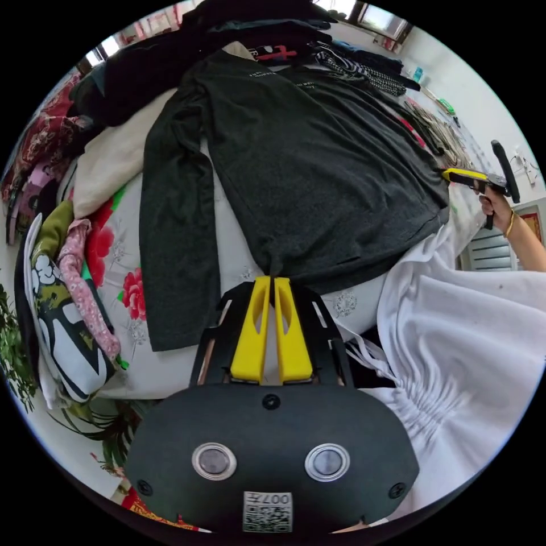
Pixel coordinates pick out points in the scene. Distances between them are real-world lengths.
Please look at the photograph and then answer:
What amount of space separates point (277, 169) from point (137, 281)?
0.937 feet

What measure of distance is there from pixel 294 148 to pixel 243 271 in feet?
0.726

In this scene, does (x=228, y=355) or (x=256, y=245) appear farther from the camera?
(x=256, y=245)

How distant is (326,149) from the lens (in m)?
0.219

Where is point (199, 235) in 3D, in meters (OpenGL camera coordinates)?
(-0.106, 0.058, -0.205)

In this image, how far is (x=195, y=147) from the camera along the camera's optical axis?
19.6cm

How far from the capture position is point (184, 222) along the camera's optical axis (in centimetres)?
20.3

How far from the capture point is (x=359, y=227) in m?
0.207

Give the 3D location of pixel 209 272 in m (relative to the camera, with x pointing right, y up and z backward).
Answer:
(-0.087, 0.007, -0.203)

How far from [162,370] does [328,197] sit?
38.0cm

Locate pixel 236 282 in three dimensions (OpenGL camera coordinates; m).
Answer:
(-0.051, -0.006, -0.206)

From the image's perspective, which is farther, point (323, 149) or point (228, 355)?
point (323, 149)

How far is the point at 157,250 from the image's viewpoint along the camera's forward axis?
19.9 centimetres

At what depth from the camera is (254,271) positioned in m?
0.209

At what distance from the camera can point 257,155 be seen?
0.209m

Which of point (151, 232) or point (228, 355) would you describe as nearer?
point (228, 355)

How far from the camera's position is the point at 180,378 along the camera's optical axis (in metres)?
0.196

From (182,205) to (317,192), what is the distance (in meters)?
0.205

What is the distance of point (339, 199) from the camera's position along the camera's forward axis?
21.7 centimetres

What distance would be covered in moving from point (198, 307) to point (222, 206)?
0.147m

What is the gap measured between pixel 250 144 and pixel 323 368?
0.300 meters
